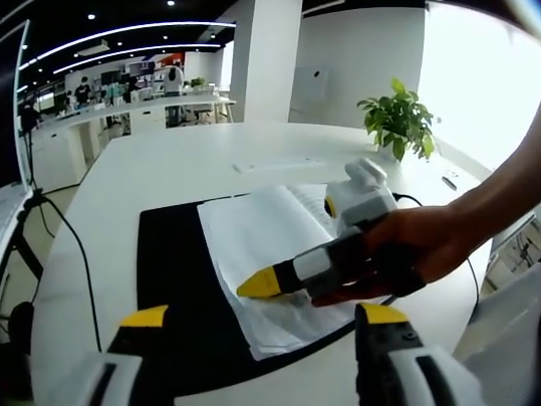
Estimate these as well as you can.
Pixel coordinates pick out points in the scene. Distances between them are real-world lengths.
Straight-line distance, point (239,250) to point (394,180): 59.7 centimetres.
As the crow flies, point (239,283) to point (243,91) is 285.6 centimetres.
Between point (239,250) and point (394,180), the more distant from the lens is point (394,180).
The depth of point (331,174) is 58.5 centimetres.
